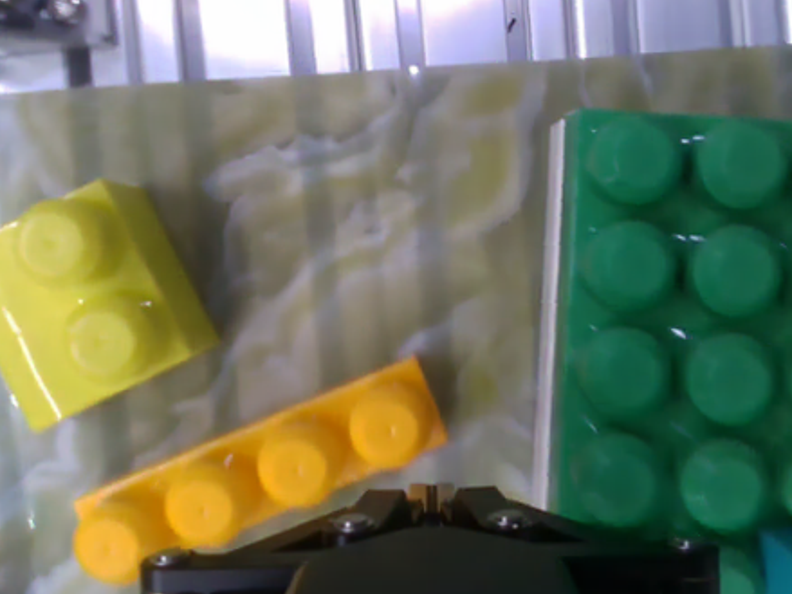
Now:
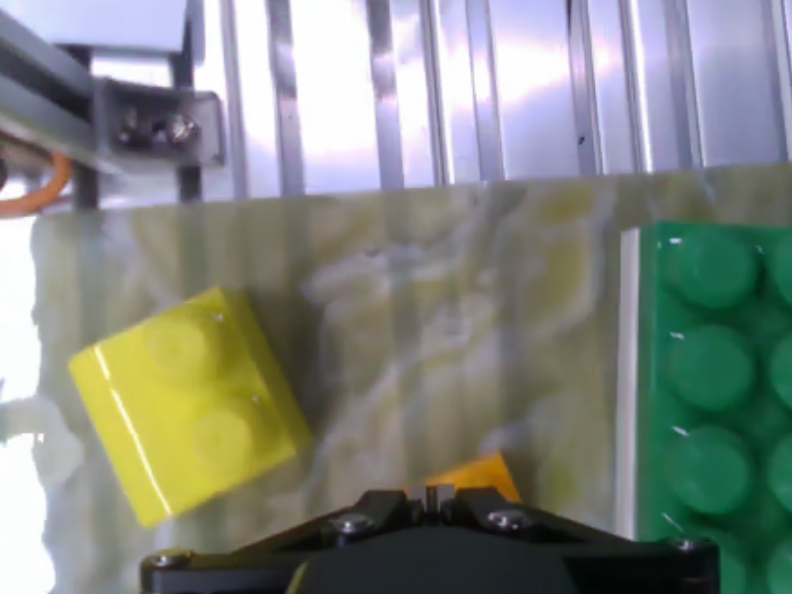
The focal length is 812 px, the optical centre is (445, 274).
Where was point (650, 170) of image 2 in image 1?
[583, 57]
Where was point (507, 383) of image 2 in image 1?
[427, 286]
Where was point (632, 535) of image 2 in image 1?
[549, 445]
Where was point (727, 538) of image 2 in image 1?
[641, 446]
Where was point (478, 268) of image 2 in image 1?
[398, 162]
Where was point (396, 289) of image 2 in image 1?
[308, 185]
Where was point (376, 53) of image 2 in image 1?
out of view
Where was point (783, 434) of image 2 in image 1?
[703, 336]
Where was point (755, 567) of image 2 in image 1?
[668, 475]
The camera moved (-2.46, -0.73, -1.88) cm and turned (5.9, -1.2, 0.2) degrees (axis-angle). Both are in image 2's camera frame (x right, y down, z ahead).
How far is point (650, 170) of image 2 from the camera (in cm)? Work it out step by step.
Same point in image 1: (583, 57)
Lens distortion: small
With the camera's turn undone = (583, 57) rotated by (-5.9, 1.2, -0.2) degrees = (597, 143)
Parallax in x = 597 - 650 = -53 px
Pixels from centre = 597 - 445 = 152 px
Depth = (focal length × move right - pixels from centre × move ahead) / parallax = (812 × (-2.46) - 152 × (-1.88)) / (-53) = (-1997.52 - (-285.76)) / (-53) = -1711.76 / (-53) = 32.3 cm
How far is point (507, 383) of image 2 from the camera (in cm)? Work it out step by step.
Same point in image 1: (427, 286)
Lens distortion: small
With the camera's turn undone = (427, 286) rotated by (-5.9, 1.2, -0.2) degrees = (444, 370)
Parallax in x = 444 - 507 = -63 px
Pixels from centre = 444 - 445 = -1 px
Depth = (focal length × move right - pixels from centre × move ahead) / parallax = (812 × (-2.46) - (-1) × (-1.88)) / (-63) = (-1997.52 - 1.88) / (-63) = -1999.4 / (-63) = 31.7 cm
